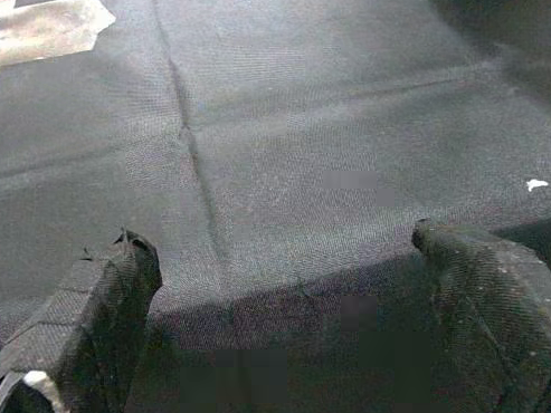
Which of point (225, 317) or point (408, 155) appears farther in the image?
point (408, 155)

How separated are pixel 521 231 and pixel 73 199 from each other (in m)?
0.149

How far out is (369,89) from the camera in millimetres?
189

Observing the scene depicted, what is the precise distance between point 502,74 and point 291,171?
0.331ft

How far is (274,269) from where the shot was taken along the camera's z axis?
13.8 centimetres

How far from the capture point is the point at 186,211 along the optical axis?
0.154 metres

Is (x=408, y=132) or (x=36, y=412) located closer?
(x=36, y=412)

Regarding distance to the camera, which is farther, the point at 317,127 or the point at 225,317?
the point at 317,127

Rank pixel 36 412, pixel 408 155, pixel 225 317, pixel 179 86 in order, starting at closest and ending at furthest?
pixel 36 412 < pixel 225 317 < pixel 408 155 < pixel 179 86

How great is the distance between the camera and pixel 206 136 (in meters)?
0.176

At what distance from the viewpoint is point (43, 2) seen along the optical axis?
0.251 metres

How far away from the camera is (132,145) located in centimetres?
17.5

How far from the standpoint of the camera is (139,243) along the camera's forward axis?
95 millimetres

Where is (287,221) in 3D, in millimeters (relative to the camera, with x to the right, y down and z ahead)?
(4, 5, 149)

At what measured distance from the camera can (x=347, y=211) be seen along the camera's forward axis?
0.150m

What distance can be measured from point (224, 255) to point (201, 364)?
0.033m

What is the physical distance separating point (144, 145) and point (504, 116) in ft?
0.451

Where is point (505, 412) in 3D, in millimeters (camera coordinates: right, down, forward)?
(36, 32, 72)

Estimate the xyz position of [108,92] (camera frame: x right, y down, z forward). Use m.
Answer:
(-0.073, -0.050, 0.197)

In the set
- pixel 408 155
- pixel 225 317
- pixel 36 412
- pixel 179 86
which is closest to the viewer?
pixel 36 412

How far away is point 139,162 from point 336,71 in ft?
0.304

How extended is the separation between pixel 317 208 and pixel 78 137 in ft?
0.332

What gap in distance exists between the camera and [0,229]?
0.497ft
